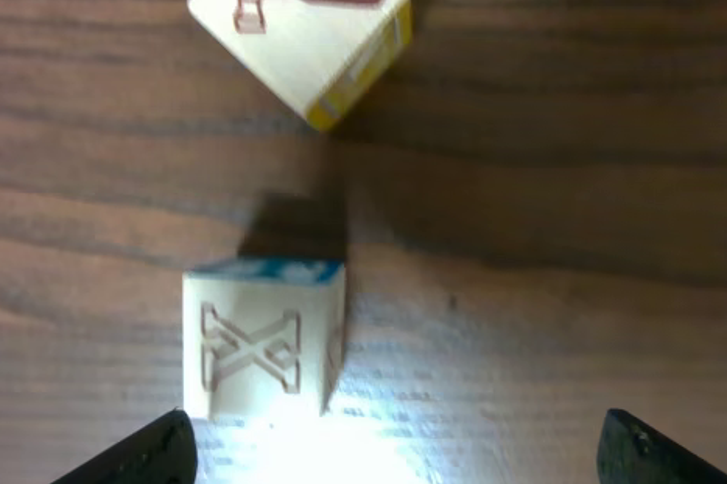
vertical gripper-frame offset to the squared-up cube at 263,304? No need to be exact. -> 0.02 m up.
how far do the fingers have to go forward to get to the squared-up cube at 263,304
No need to be exact. -> 0.02 m.
